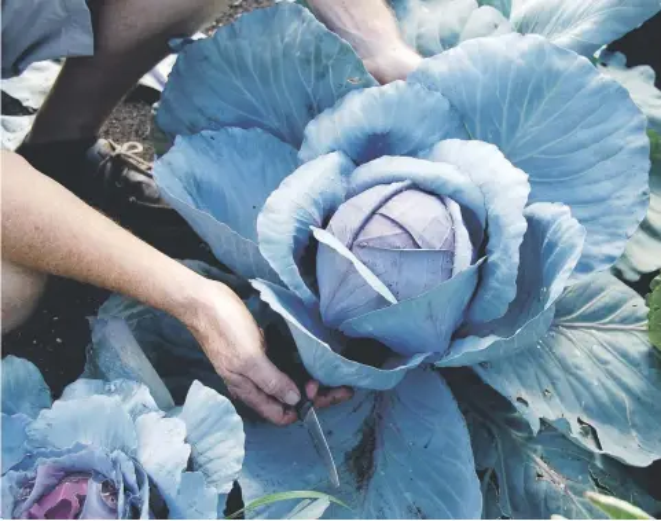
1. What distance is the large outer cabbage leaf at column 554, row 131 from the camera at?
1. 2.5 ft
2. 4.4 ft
2
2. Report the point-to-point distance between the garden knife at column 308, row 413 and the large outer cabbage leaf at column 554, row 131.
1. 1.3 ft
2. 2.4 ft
1
